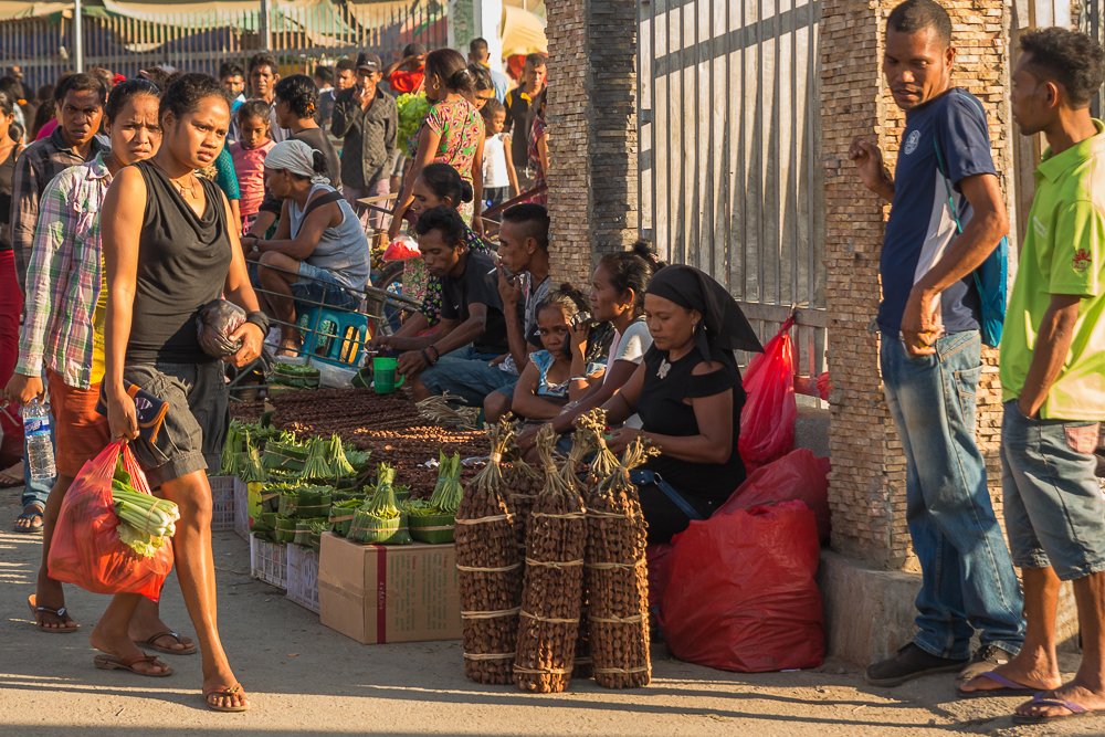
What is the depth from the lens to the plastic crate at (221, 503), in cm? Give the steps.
Edges: (221, 475), (224, 531)
Actual span parallel to the image plane ≈ 27.7 cm
Apparent span = √((224 - 221)² + (531 - 475)²) = 56 px
Focal length ≈ 1540 px
Distance = focal length × actual span / apparent span = 1540 × 27.7 / 56 = 761.8 cm
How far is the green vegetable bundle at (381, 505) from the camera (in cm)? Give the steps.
Edges: (381, 463), (381, 545)
Actual span parallel to the image plane ≈ 29.9 cm
Apparent span = 545 - 463 = 82 px
Distance = focal length × actual span / apparent span = 1540 × 29.9 / 82 = 561.5 cm
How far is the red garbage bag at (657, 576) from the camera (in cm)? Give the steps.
Edges: (656, 544), (656, 607)
Actual span parallel to the image plane ≈ 22.9 cm
Apparent span = 607 - 544 = 63 px
Distance = focal length × actual span / apparent span = 1540 × 22.9 / 63 = 559.8 cm
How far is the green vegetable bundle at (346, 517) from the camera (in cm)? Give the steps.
Edges: (356, 497), (338, 536)
Actual span parallel to the image plane ≈ 16.2 cm
Apparent span = √((356 - 338)² + (536 - 497)²) = 43 px
Distance = focal length × actual span / apparent span = 1540 × 16.2 / 43 = 580.2 cm
